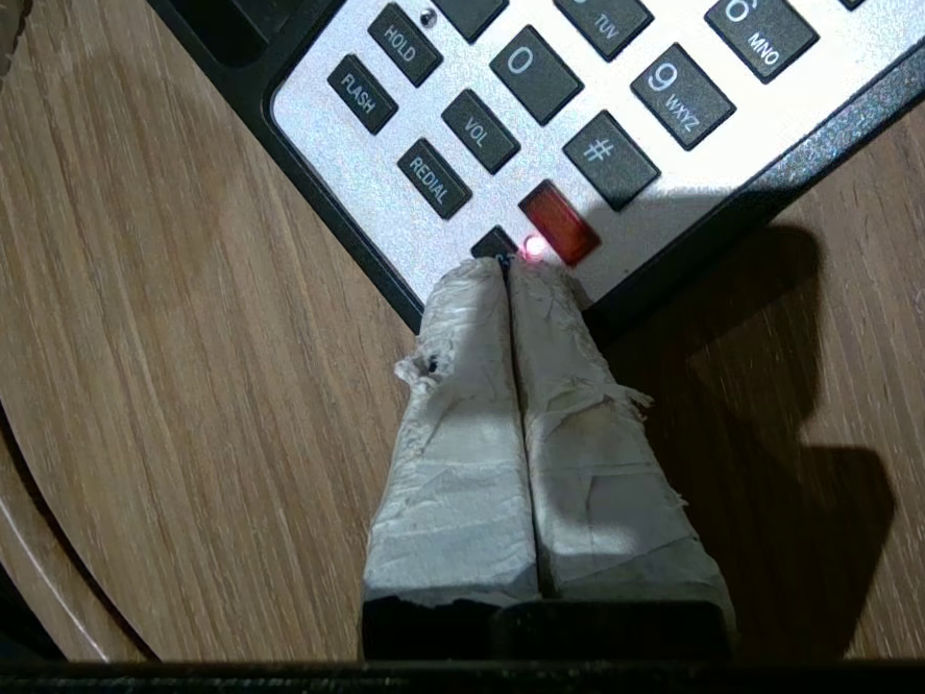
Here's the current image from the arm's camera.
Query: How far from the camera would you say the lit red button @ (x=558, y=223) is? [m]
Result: Estimated at 0.121 meters.
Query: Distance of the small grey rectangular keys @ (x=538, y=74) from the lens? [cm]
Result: The small grey rectangular keys @ (x=538, y=74) sits about 11.7 centimeters away.
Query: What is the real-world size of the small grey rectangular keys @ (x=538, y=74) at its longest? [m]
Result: Maybe 0.015 meters.
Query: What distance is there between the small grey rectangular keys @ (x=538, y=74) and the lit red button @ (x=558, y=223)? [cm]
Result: It comes to 2.6 centimeters.
